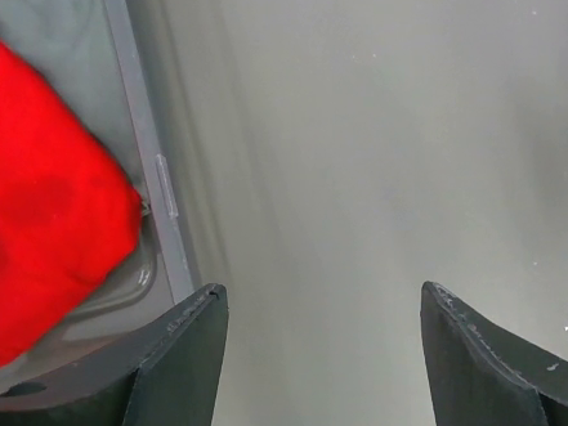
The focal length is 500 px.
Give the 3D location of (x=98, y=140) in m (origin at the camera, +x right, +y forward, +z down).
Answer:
(-0.125, 0.351, -0.049)

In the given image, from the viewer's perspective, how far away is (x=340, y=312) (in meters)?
0.340

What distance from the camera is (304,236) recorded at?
35.2cm

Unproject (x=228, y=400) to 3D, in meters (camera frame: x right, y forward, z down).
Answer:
(-0.038, 0.350, 0.132)

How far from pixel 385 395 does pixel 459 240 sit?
115mm

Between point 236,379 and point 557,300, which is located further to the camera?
point 236,379

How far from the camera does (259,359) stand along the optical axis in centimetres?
34.9

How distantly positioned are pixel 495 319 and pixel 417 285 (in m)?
0.054

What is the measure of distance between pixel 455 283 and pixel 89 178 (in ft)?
0.820

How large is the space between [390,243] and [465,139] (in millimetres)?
87

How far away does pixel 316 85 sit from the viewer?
0.362m

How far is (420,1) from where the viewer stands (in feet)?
1.154

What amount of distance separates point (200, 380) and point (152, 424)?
0.031 metres

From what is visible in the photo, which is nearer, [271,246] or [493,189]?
[493,189]

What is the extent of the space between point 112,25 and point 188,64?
87mm

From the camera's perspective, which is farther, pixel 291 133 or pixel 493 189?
pixel 291 133

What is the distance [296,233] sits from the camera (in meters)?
0.353

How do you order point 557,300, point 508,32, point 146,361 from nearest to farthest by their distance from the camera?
point 146,361 < point 557,300 < point 508,32

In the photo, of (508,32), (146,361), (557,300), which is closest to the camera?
(146,361)

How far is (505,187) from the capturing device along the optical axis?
0.325 meters

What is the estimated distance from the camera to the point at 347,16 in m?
0.363

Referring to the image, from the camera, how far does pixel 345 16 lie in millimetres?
363

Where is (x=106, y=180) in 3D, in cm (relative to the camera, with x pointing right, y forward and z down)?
(-11.6, 33.9, -2.1)
